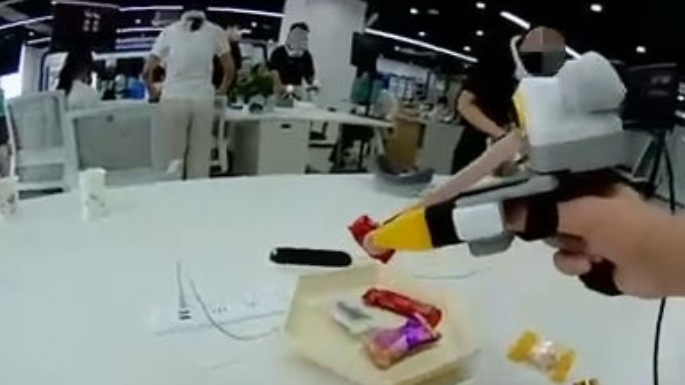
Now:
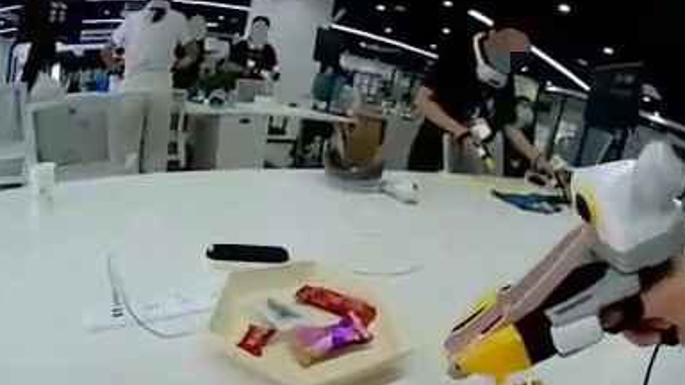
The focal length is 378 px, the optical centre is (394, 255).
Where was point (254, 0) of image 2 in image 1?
[286, 7]
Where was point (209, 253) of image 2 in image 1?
[273, 257]
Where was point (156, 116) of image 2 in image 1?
[199, 123]
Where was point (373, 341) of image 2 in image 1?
[441, 340]
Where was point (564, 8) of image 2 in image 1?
[596, 7]
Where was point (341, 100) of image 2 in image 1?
[379, 104]
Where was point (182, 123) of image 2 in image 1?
[223, 130]
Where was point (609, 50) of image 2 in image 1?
[642, 49]
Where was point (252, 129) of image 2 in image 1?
[293, 134]
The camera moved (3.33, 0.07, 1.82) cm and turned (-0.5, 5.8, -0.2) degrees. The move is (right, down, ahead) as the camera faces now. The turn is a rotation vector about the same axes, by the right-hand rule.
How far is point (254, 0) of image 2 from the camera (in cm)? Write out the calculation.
Match in image 1: (286, 7)
Lens distortion: too large to triangulate
Estimated depth ≈ 485.7 cm
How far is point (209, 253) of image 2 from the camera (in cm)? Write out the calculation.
Match in image 1: (273, 257)
Lens distortion: too large to triangulate
Estimated depth ≈ 47.3 cm
